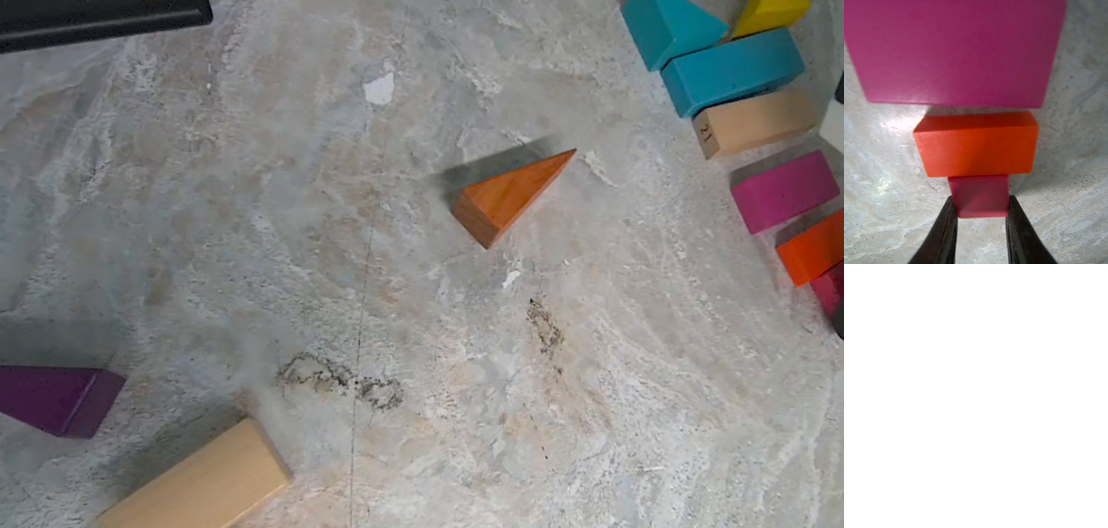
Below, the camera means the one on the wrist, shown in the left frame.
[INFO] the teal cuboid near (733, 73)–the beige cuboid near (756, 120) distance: 2.9 cm
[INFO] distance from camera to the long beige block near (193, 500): 23.2 cm
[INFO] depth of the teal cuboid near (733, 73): 33.0 cm
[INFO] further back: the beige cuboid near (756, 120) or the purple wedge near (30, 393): the beige cuboid
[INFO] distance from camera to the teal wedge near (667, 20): 32.0 cm
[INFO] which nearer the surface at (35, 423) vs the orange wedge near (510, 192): the surface at (35, 423)
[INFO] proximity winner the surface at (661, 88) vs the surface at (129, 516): the surface at (129, 516)
